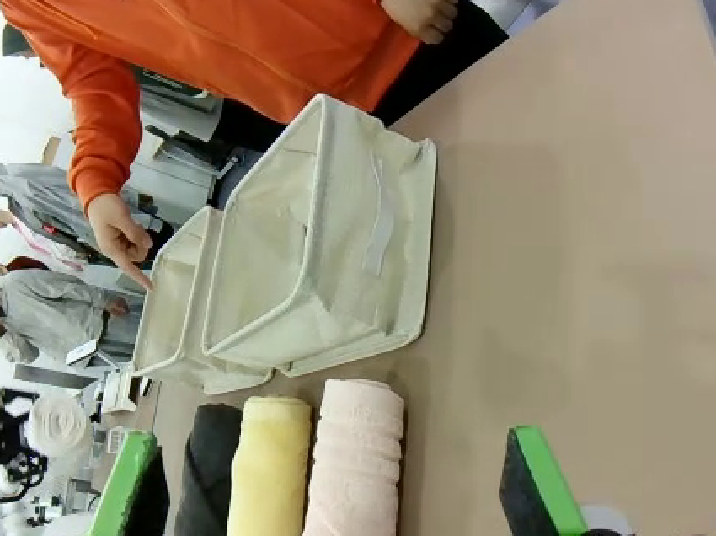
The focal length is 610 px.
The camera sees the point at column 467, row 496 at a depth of 17.3 inches.
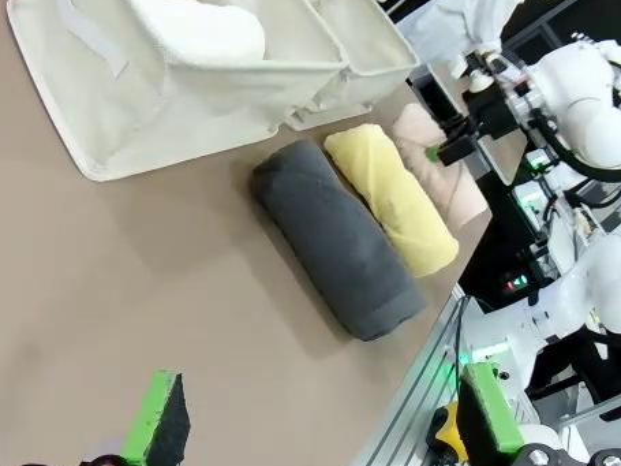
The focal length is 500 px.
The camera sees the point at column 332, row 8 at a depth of 31.7 inches.
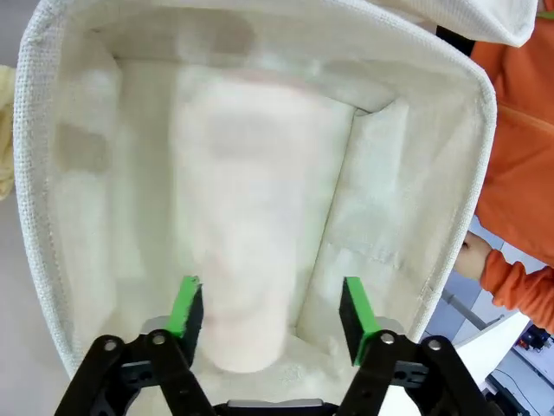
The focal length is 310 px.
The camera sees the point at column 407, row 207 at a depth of 8.3 inches.
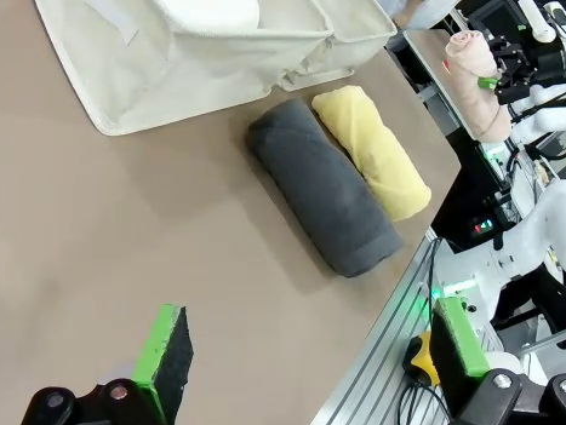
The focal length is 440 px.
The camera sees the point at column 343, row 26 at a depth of 31.0 inches.
